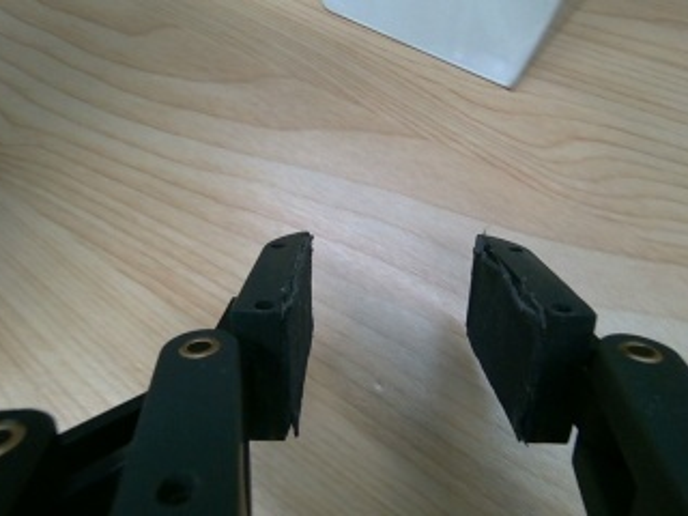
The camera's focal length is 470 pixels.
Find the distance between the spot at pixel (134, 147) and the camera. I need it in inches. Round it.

6

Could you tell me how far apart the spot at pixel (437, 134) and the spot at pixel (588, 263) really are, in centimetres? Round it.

6

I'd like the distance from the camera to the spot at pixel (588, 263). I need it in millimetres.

122

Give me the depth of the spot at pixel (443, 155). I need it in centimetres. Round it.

14

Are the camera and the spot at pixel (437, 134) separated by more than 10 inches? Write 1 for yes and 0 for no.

0

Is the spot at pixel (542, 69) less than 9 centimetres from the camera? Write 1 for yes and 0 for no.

0

